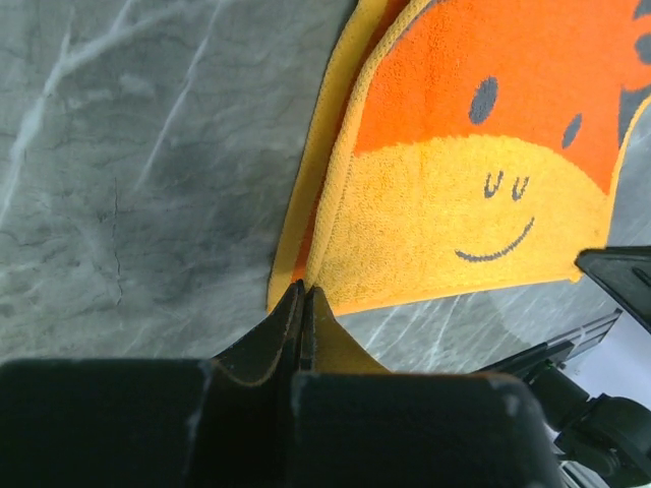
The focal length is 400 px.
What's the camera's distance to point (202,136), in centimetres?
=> It's roughly 12.5 cm from the lens.
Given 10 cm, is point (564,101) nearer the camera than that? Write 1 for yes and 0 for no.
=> 0
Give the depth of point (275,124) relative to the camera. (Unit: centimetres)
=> I'd say 13.7 cm.
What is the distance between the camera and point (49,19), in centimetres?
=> 9.1 cm or so.
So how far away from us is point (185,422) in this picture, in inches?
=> About 1.3 in.
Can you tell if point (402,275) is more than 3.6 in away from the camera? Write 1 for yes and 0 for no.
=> 1
